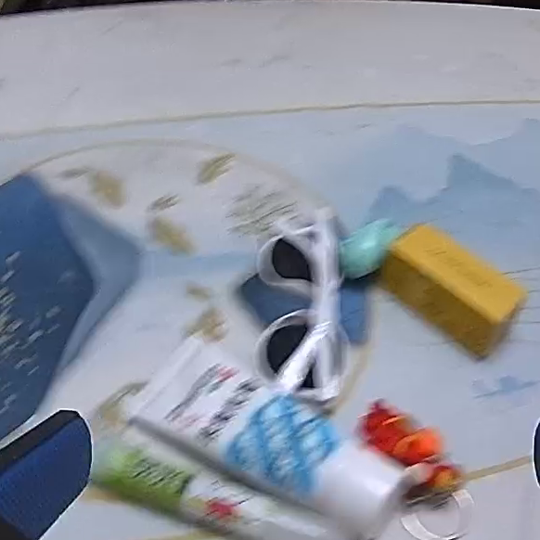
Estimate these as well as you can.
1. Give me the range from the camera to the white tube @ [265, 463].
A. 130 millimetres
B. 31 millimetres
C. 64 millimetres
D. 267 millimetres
D
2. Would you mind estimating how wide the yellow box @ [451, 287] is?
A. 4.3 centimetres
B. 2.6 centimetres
A
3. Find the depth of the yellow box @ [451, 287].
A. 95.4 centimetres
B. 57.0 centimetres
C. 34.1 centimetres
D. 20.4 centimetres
C
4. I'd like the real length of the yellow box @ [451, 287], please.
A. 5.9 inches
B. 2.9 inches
B
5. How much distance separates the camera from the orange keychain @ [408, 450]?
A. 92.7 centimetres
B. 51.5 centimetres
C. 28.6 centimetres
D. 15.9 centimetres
C
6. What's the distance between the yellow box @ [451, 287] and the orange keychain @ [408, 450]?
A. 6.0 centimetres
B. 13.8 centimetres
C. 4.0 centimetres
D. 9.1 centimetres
D
